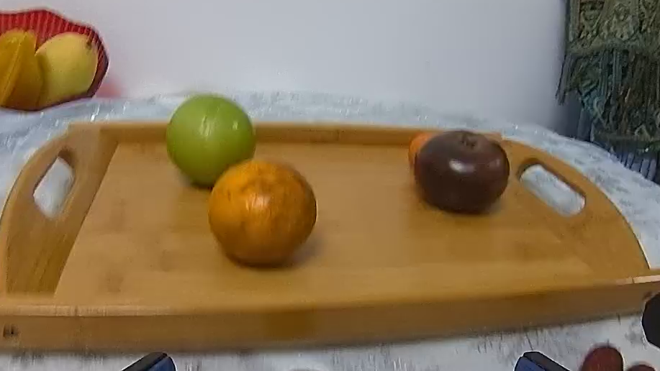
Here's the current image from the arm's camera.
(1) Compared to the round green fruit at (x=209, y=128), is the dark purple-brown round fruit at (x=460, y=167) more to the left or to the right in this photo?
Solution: right
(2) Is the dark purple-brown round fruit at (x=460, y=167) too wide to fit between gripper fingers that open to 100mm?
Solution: Nope.
